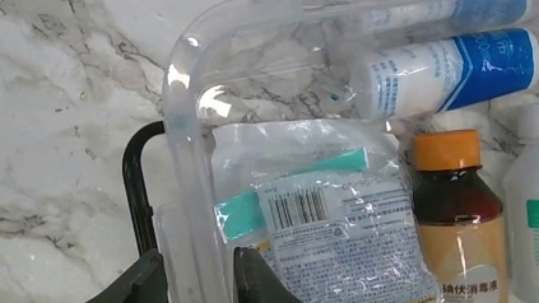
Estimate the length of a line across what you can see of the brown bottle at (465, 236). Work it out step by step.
Physical span ≈ 4.0 cm
Edges: (419, 240), (504, 233)
Span in the image = √((504 − 419)² + (240 − 233)²) = 85 px
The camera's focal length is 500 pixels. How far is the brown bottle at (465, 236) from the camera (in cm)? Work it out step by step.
Depth = focal length × physical span ÷ span in the image = 500 × 4.0 ÷ 85 = 23.5 cm
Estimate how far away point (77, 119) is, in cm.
24.6
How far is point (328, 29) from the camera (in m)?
0.247
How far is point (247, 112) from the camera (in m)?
0.253
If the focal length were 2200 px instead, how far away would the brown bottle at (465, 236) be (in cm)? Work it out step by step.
Depth = focal length × physical span ÷ span in the image = 2200 × 4.0 ÷ 85 = 103.5 cm
